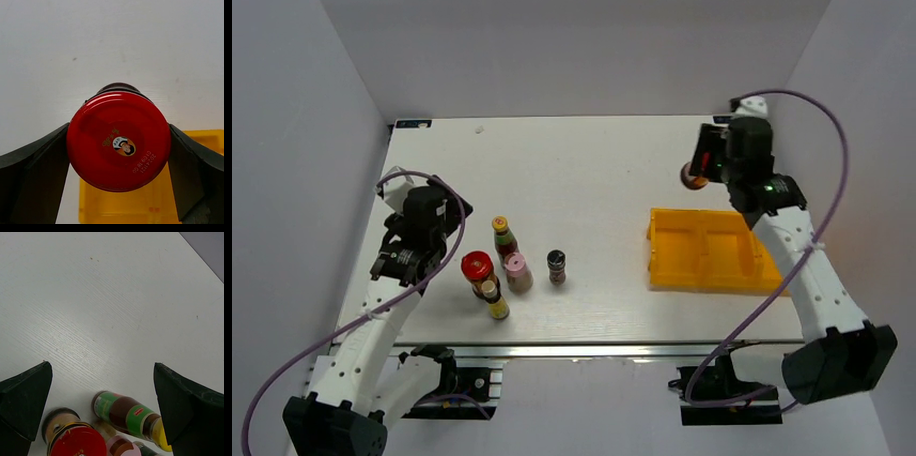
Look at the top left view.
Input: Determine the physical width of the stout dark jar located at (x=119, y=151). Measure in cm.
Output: That'd be about 6.5 cm.
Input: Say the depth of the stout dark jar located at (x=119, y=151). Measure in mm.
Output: Approximately 122 mm.
